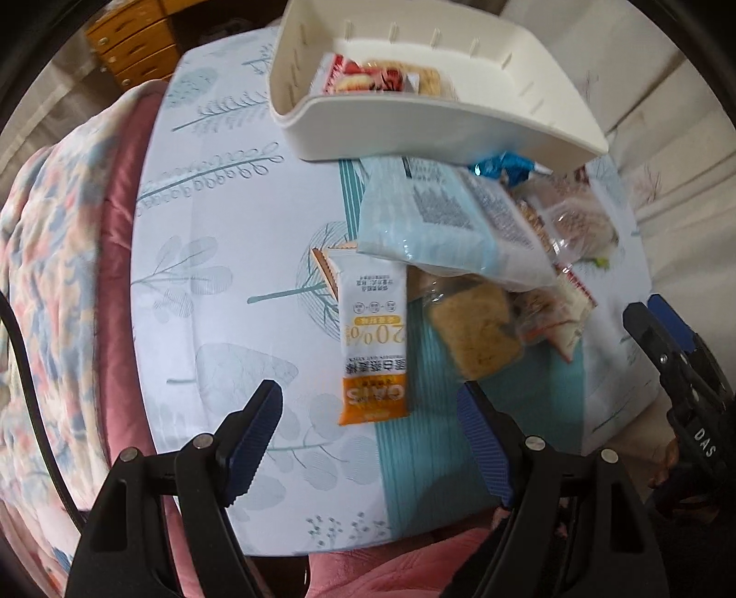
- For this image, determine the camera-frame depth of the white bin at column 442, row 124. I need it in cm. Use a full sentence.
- From the lens, the white bin at column 442, row 124 is about 17.1 cm away.
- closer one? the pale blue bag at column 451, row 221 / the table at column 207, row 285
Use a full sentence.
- When the pale blue bag at column 451, row 221 and the table at column 207, row 285 are compared by distance to the camera, the closer is the pale blue bag.
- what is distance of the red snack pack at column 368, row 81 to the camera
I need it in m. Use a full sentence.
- Looking through the camera, the red snack pack at column 368, row 81 is about 0.167 m away.
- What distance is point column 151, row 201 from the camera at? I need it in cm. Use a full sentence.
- The distance from the camera to point column 151, row 201 is 20.3 cm.
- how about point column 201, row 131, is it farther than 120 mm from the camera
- yes
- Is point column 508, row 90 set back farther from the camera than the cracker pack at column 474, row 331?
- yes
